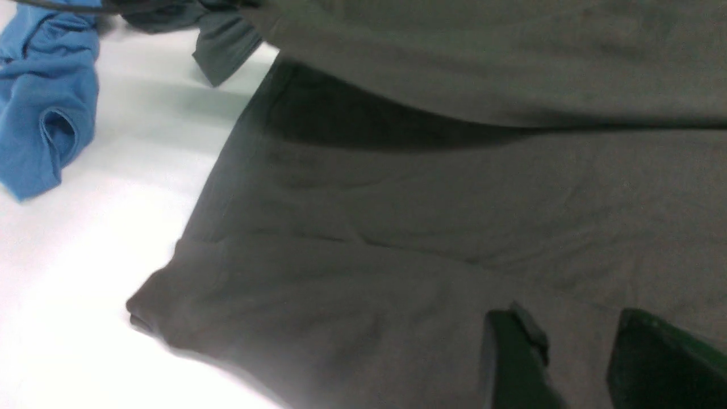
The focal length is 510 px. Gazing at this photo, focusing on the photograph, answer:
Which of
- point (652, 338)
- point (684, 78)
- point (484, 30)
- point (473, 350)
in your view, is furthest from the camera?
point (484, 30)

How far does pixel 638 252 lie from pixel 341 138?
267mm

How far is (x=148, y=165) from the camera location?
0.526 metres

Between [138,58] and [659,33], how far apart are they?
1.788 ft

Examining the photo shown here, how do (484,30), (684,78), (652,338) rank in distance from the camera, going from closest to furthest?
(652,338)
(684,78)
(484,30)

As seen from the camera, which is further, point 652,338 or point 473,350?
point 473,350

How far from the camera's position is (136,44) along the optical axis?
61.6 cm

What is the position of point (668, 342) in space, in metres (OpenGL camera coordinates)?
(0.053, -0.023, -0.093)

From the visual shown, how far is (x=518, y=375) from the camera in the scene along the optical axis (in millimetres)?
87

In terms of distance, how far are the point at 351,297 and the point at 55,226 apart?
32.5 cm

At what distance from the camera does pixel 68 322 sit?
0.462 meters

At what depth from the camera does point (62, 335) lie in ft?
1.501

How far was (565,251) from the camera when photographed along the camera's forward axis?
1.263ft

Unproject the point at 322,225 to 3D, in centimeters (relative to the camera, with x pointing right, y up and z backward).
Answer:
(-4.5, -1.0, -44.5)

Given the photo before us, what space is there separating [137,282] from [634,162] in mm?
433

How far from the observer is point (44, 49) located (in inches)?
22.81

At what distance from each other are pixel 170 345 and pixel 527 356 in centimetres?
39.8

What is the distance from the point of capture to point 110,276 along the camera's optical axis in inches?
18.68

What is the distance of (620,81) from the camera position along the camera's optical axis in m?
0.439

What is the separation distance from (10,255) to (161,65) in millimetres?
253

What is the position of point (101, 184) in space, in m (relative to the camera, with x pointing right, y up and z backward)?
(-0.279, 0.030, -0.529)

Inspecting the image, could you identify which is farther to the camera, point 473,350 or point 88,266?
point 88,266

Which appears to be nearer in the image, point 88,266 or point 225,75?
point 88,266
